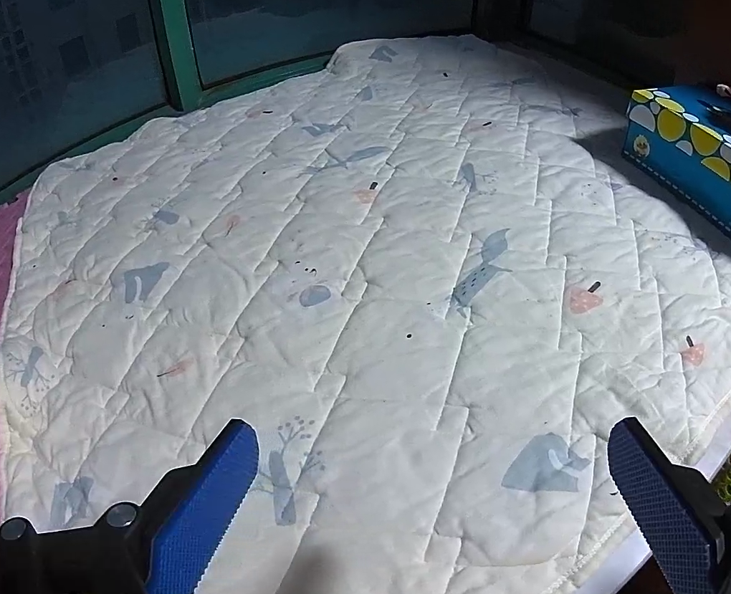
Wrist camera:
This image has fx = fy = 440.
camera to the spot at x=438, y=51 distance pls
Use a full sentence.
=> The camera sees the spot at x=438, y=51 at a depth of 66.8 cm.
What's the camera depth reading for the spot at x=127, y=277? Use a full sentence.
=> Looking through the camera, the spot at x=127, y=277 is about 35.3 cm away.
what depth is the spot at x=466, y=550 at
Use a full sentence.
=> Measured from the camera, the spot at x=466, y=550 is 19.0 cm away.
